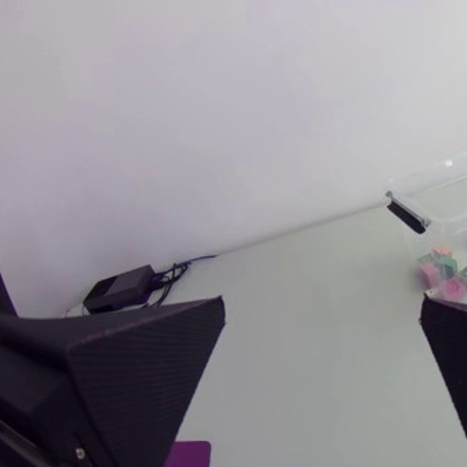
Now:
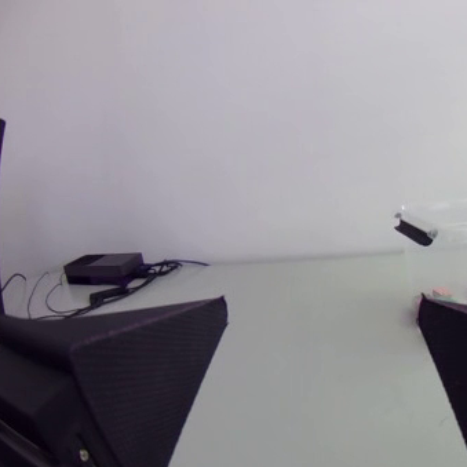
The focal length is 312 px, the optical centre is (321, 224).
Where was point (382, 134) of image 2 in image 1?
[354, 91]
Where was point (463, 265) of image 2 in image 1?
[458, 244]
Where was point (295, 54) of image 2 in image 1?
[246, 30]
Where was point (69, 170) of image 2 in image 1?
[55, 206]
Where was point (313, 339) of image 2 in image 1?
[334, 321]
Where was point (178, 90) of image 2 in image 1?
[136, 98]
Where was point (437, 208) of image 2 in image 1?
[425, 172]
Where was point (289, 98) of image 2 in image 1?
[251, 77]
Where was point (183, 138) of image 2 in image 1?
[156, 144]
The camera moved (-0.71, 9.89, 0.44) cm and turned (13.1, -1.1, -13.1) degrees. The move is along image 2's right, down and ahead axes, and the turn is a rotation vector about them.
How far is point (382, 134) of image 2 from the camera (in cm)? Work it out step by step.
Same point in image 1: (354, 91)
Lens distortion: too large to triangulate
Depth by eye ≈ 75.8 cm
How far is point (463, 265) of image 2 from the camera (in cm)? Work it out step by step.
Same point in image 1: (458, 244)
Lens distortion: too large to triangulate
Depth by eye ≈ 34.6 cm
